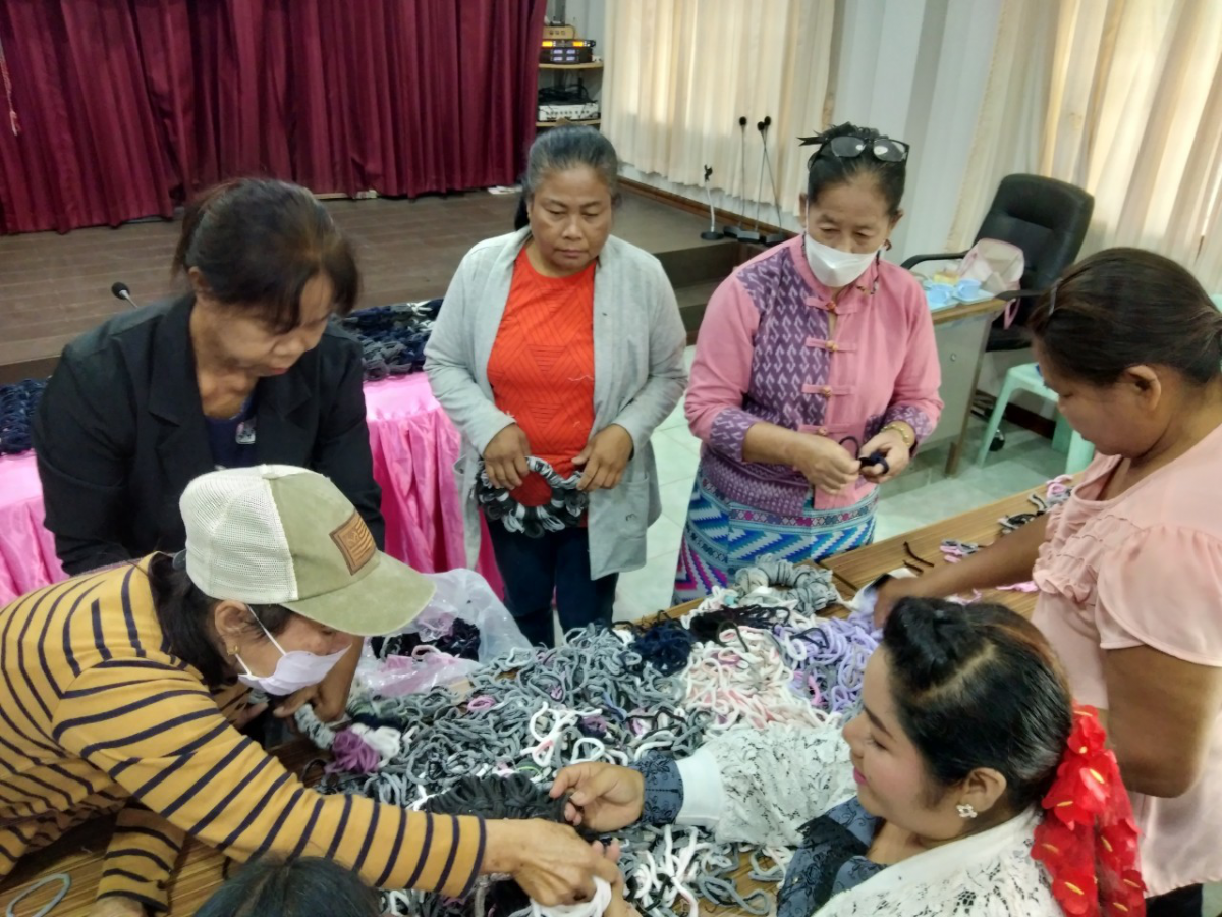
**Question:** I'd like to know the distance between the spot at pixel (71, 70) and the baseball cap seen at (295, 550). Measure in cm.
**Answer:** 353 centimetres

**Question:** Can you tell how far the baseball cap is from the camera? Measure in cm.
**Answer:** 123 centimetres

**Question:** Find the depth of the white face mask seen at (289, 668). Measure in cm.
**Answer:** 128 centimetres

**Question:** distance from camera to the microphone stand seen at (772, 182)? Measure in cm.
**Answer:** 460 centimetres

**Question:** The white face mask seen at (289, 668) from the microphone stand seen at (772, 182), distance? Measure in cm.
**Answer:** 372 centimetres

